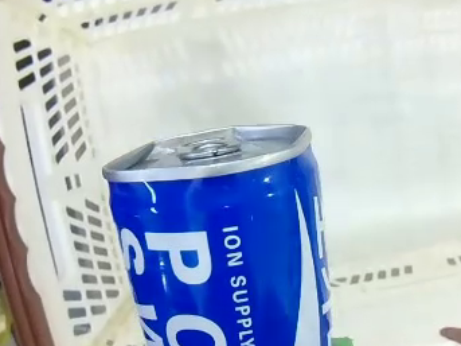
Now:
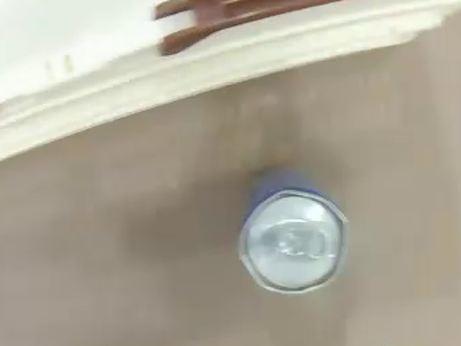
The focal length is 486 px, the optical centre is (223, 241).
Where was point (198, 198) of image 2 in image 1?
hidden
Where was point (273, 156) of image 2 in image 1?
hidden
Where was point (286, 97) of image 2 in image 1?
hidden
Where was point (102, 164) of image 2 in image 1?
hidden
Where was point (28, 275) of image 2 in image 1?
out of view
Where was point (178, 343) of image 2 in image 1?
out of view
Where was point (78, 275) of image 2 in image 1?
out of view
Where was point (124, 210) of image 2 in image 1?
out of view
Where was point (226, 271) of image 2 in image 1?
out of view
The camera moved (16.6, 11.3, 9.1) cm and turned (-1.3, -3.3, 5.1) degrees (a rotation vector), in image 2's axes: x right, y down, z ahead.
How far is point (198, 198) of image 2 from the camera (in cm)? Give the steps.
In image 1: hidden, so can't triangulate
Depth ≈ 36.1 cm
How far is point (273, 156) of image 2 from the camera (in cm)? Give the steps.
In image 1: hidden, so can't triangulate
Depth ≈ 35.1 cm
